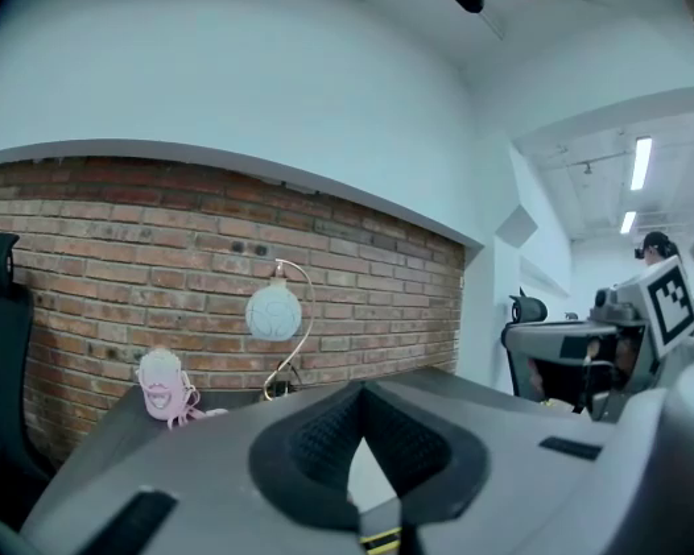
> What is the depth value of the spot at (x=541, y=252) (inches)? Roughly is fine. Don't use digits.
fifty-eight inches
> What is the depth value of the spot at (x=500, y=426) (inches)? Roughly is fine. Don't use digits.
two inches
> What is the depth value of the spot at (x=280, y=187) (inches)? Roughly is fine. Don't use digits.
twenty-five inches
